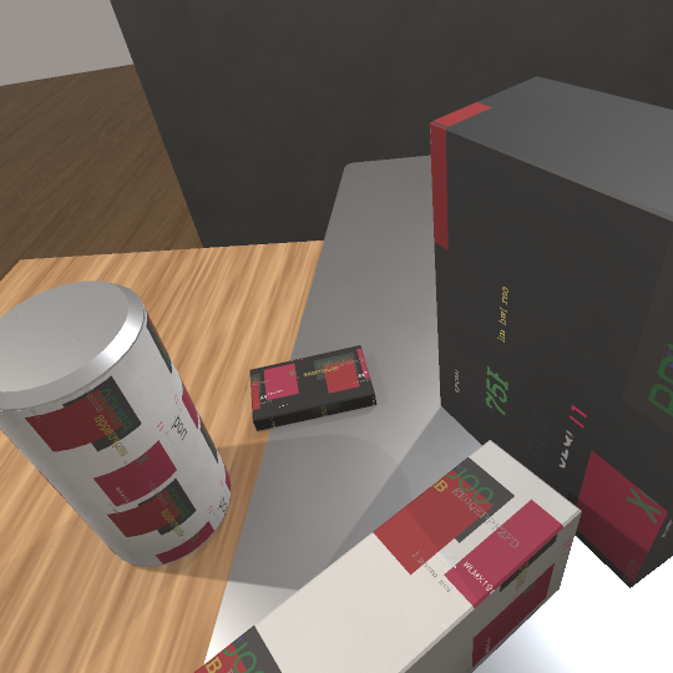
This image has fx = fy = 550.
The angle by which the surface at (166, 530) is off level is 90 deg.
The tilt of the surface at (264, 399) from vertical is 90 deg.
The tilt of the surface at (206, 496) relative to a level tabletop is 90 deg.
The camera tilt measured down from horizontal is 42 deg.
